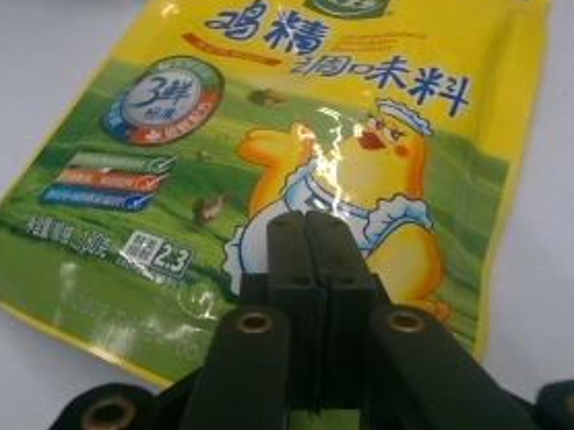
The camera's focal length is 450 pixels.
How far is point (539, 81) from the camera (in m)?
0.166
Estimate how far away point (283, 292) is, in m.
0.075
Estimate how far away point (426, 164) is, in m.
0.123
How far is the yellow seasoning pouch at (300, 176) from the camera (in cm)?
14.4
